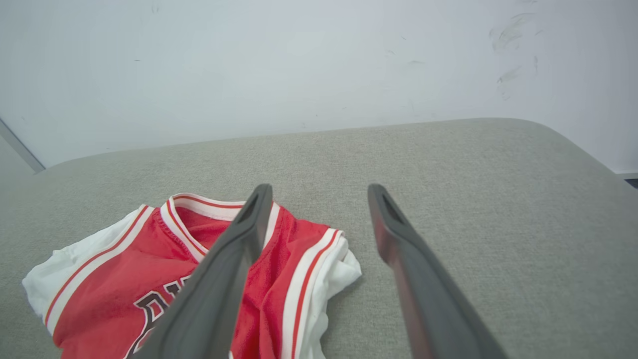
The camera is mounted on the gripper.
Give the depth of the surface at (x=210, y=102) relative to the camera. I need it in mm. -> 612 mm
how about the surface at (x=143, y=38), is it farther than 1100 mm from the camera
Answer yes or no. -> no
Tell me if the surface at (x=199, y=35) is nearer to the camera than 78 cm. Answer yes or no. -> yes
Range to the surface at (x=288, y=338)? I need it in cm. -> 15.4 cm
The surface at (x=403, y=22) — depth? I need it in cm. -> 47.7 cm
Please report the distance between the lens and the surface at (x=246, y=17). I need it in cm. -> 49.4 cm
